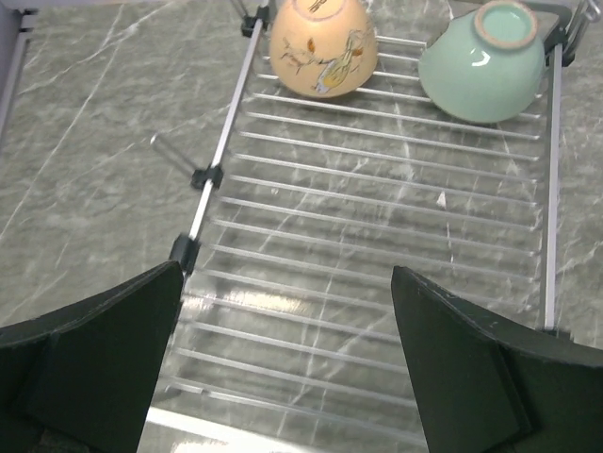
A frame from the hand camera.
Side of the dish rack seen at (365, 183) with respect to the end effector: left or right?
Right.
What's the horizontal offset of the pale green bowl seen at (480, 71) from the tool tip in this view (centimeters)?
16.3 cm right.
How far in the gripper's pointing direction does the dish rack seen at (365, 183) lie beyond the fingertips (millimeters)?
Approximately 208 mm.
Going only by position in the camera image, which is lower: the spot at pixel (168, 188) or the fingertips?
The fingertips.
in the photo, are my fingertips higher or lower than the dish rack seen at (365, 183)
Lower.
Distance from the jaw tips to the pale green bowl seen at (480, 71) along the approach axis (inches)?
Approximately 9.2 in.
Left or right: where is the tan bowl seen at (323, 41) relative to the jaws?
Right.
